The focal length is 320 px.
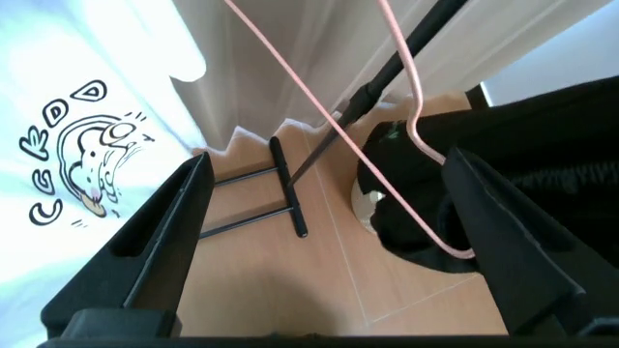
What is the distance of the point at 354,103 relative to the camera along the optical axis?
0.455m

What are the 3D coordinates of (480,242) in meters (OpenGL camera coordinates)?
(0.073, -0.028, -0.137)

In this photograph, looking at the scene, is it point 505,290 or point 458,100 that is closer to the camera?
point 505,290

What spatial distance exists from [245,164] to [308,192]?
0.265m

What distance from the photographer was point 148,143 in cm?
50.4

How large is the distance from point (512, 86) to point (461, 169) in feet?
4.599

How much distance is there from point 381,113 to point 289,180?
527 mm

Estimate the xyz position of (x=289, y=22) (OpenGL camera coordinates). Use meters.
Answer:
(-0.046, 0.328, -0.662)

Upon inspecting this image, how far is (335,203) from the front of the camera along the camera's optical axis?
1.247 metres

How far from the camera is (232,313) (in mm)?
1079

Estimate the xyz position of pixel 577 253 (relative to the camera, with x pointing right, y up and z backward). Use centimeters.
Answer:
(9.1, -2.6, -10.7)

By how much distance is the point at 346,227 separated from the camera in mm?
1235

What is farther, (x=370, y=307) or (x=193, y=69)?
(x=370, y=307)

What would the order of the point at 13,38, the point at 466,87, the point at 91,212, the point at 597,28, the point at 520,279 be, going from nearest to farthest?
the point at 520,279
the point at 13,38
the point at 91,212
the point at 597,28
the point at 466,87

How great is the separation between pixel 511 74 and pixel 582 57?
0.845ft

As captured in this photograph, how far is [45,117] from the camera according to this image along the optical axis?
11.68 inches

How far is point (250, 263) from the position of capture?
1.127 metres

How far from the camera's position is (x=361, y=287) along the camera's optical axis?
1.197m

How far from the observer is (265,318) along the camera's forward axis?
109.7cm

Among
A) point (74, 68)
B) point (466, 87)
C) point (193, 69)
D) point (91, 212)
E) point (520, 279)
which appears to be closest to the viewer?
point (520, 279)

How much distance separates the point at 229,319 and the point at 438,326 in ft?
2.628

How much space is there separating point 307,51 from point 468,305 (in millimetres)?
1169

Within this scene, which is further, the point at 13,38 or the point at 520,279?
the point at 13,38
